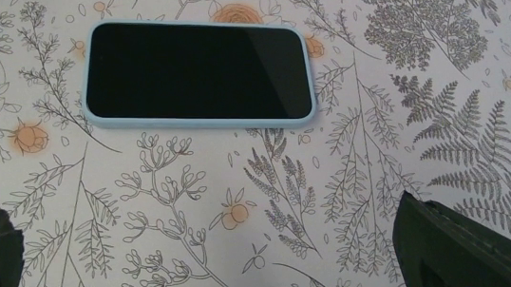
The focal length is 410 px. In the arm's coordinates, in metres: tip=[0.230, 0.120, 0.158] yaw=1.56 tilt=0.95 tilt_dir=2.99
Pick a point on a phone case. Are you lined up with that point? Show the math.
Phone case: at (109, 123)
Spot straight below the gripper: (167, 269)
Gap right in the image ≈ -0.041 m
Gap up in the image ≈ 0.081 m
Image right, in the arm's axes = (cos(yaw), sin(yaw)) = (cos(1.56), sin(1.56)) = (0.011, 1.000)
Image up, in the arm's axes = (-sin(yaw), cos(yaw)) = (-1.000, 0.011)
Move = gap right · image right + gap up · image up = -0.041 · (0.011, 1.000) + 0.081 · (-1.000, 0.011) = (-0.081, -0.040) m
New position = tip + move = (0.230, 0.120) + (-0.081, -0.040) = (0.149, 0.080) m
Length of the move = √((-0.081)² + (-0.040)²) = 0.090 m
Lined up (within 0.02 m)? 0.090 ≥ 0.02, so no
